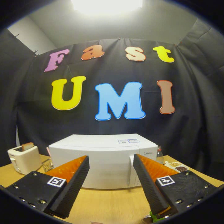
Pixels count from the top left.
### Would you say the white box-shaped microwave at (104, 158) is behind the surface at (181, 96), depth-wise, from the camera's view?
no

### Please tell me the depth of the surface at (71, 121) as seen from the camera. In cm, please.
~69.4 cm

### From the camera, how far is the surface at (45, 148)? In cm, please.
~67.6 cm

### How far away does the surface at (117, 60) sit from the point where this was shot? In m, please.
~0.758 m

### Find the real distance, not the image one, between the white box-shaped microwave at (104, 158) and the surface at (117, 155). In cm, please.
~4.7 cm

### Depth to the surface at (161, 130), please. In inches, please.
~26.8 in

